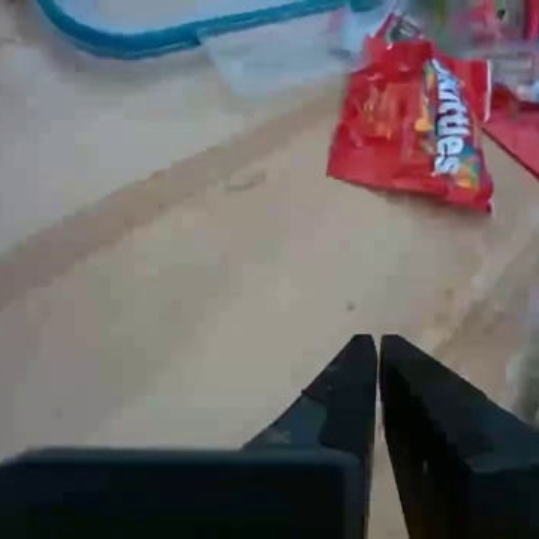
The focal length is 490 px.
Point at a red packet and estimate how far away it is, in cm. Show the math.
Location: (406, 144)
Endpoints: (345, 102), (479, 131)
Apparent span = sqrt((479 - 345)^2 + (131 - 102)^2) = 137 px
Actual span ≈ 6.3 cm
Depth = focal length * actual span / apparent span = 490 * 6.3 / 137 = 22.5 cm
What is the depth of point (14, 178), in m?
0.16
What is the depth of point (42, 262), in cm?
14.7
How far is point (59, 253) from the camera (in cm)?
15.0
